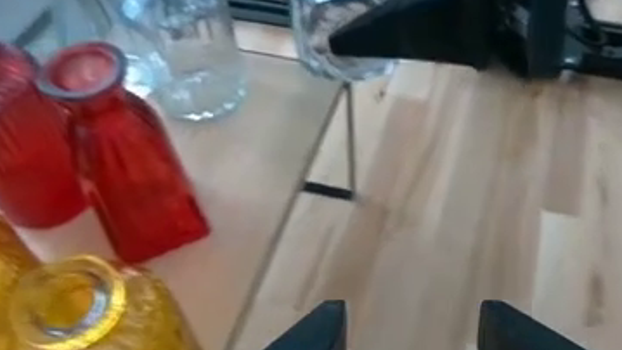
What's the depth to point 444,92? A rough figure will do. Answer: It's roughly 61 centimetres from the lens.
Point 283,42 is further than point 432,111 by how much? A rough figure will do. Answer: Close to 9 centimetres.
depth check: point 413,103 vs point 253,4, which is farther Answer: Looks like point 253,4.
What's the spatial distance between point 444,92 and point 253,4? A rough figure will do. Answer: Close to 27 centimetres.
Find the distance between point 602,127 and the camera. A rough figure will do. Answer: Roughly 55 centimetres from the viewpoint.
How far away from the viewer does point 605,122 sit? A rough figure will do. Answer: About 56 centimetres.
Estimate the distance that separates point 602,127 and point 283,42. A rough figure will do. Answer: 37 centimetres or so.
